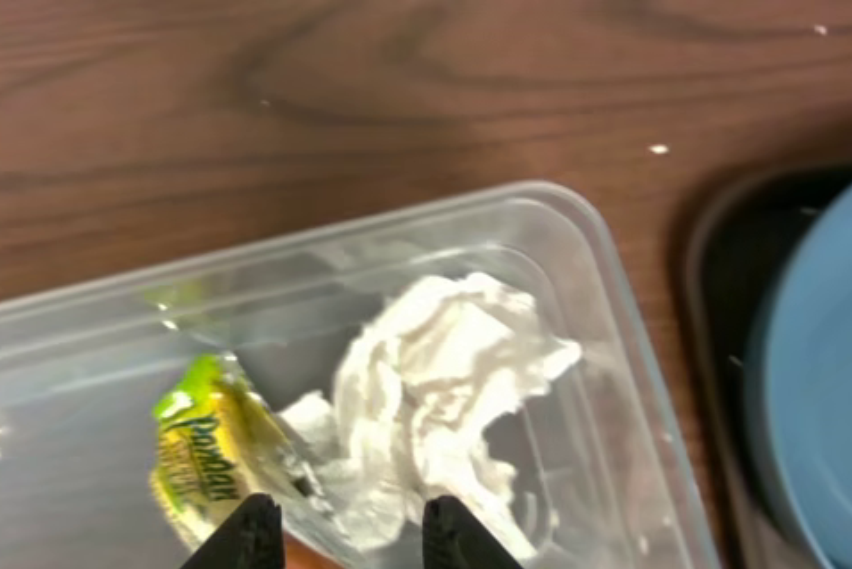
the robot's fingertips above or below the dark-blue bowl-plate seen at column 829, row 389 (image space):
below
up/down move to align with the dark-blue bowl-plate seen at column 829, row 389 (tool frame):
down 5 cm
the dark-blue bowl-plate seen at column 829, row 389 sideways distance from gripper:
right 20 cm
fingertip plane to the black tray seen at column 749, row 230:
17 cm
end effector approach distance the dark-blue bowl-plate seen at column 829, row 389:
13 cm
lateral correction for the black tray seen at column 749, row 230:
right
